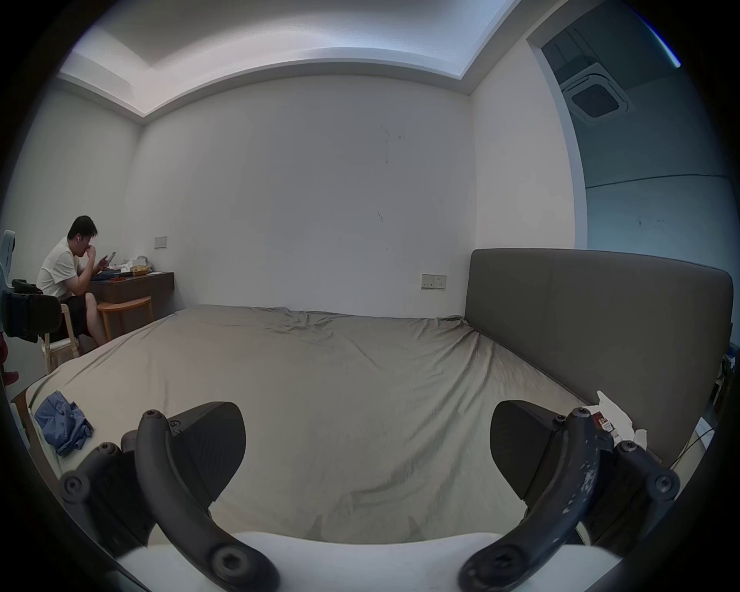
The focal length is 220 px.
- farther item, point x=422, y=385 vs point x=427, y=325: point x=427, y=325
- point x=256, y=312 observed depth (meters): 1.29
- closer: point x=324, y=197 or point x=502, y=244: point x=502, y=244
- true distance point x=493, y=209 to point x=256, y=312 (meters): 1.64
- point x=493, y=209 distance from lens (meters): 1.16
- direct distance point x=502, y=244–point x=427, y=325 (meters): 0.66
